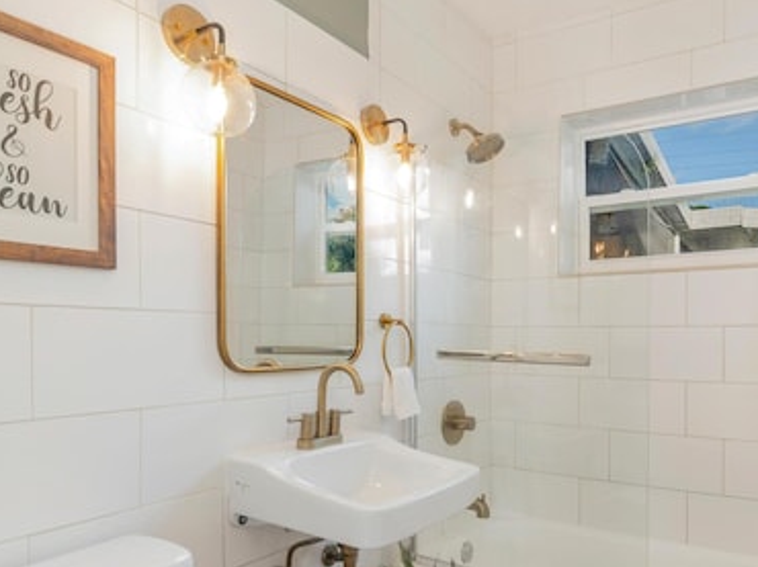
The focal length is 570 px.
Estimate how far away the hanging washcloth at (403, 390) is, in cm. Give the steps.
Endpoints: (400, 365), (400, 420)
True size: about 18.0 cm
Size in the image = 420 - 365 = 55 px
Depth = focal length * true size / size in the image = 570 * 18.0 / 55 = 186.5 cm
